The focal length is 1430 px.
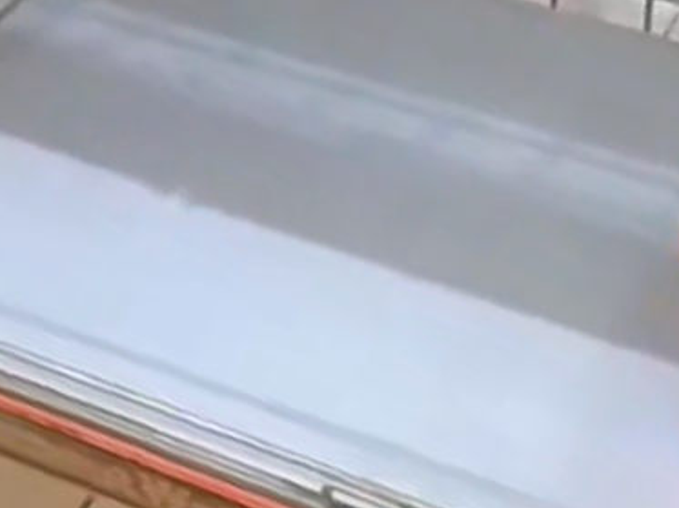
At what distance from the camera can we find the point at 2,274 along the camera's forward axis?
2.086 feet

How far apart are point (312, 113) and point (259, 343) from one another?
4.16 inches

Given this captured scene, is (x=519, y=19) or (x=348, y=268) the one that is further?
(x=519, y=19)

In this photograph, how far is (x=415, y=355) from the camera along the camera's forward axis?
1.920 ft

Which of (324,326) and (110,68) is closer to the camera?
(324,326)

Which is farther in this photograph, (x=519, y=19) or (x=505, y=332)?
(x=519, y=19)

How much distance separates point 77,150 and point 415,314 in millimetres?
178

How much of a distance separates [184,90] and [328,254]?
0.110 m

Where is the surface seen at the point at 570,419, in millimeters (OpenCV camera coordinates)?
(92, 66, 563)

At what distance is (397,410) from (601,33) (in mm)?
264

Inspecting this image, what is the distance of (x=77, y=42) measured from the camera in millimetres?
693

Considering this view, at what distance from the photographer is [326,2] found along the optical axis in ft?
2.549

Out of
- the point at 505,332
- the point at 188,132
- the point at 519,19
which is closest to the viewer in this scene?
the point at 505,332

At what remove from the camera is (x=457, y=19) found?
0.766m

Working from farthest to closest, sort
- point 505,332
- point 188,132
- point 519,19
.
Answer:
point 519,19 > point 188,132 > point 505,332

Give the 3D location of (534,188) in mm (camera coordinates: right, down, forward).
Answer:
(84, -28, 616)

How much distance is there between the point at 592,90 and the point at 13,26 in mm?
294

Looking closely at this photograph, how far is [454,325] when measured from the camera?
22.94 inches

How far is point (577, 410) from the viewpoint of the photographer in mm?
563

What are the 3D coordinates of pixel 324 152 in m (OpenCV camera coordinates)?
(-0.006, -0.044, 0.626)

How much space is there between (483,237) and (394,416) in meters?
0.087

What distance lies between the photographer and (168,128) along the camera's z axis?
65.0 cm

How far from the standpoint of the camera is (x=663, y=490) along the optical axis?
548 millimetres
